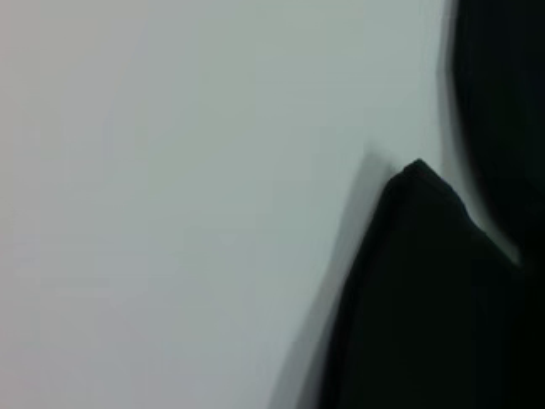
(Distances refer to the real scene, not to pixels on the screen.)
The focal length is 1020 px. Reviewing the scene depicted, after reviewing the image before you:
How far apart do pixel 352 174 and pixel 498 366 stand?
6.8cm

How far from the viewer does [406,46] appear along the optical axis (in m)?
0.324

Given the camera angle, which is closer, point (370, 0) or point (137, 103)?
point (137, 103)

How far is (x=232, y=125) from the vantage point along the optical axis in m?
0.255

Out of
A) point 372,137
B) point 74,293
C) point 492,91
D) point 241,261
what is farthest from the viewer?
point 492,91

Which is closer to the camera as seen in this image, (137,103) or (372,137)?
(137,103)

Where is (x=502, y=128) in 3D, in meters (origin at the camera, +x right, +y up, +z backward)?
(0.077, 0.025, -0.338)

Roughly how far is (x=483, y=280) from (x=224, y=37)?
4.03 inches

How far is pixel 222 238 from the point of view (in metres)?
0.238

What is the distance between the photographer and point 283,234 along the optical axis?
0.252 meters

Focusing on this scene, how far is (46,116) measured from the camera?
218 mm

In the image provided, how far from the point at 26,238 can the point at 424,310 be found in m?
0.114

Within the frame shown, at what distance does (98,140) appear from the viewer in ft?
0.736

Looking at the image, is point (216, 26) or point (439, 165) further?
point (439, 165)

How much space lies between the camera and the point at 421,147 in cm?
30.7

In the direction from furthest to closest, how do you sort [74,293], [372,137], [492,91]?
[492,91], [372,137], [74,293]

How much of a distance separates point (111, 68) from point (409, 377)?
10.5 centimetres

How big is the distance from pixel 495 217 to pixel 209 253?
4.75 inches

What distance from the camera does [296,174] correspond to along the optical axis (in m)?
0.264

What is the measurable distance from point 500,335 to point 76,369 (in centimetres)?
13.7

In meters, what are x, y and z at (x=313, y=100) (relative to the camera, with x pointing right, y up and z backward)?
(0.011, 0.029, -0.281)

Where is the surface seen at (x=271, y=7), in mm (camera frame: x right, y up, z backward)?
(0, 54, -285)

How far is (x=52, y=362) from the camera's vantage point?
0.196 meters
